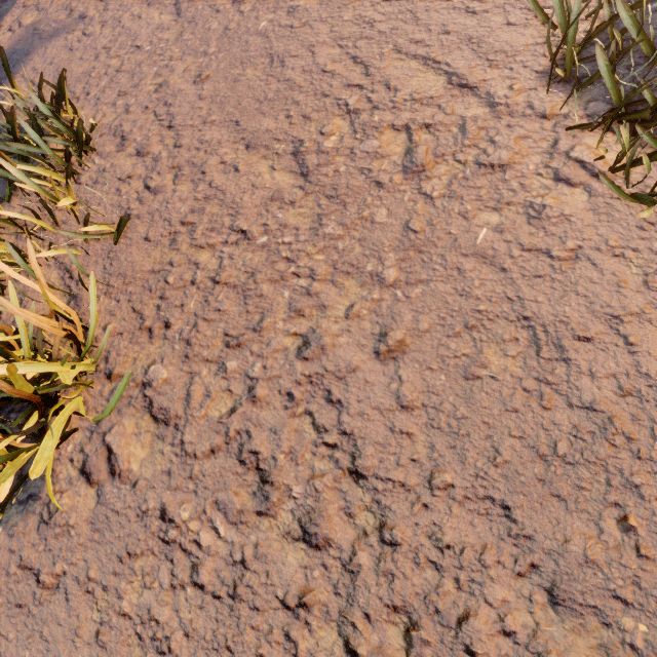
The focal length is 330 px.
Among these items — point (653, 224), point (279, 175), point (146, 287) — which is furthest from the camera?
point (279, 175)

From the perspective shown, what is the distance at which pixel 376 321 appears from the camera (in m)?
2.85

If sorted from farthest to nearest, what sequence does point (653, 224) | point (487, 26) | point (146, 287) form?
point (487, 26)
point (146, 287)
point (653, 224)

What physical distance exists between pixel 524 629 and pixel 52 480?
383cm

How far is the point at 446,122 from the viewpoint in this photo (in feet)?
11.7

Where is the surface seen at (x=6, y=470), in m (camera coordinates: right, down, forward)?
(-2.60, 1.15, 2.66)

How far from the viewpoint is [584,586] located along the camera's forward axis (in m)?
2.10

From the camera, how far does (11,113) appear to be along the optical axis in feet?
14.4

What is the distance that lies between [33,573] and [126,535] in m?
0.86

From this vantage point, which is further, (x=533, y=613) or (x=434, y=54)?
(x=434, y=54)

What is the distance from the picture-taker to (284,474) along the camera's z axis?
2.61 m

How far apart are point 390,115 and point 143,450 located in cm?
430

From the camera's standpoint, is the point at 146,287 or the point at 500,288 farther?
the point at 146,287

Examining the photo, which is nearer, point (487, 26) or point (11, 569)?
point (11, 569)

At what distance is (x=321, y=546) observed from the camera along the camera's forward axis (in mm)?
2443

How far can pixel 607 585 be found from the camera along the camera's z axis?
2.08m

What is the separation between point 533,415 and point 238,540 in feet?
7.94

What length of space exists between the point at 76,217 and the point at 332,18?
4.49 meters

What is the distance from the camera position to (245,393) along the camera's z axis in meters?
2.84

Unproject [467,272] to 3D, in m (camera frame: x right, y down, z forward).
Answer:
(1.21, -0.48, 2.85)

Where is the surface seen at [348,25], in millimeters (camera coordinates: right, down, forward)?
(282, -4267, 4621)

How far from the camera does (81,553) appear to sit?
2.70m

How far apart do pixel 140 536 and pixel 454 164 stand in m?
4.41
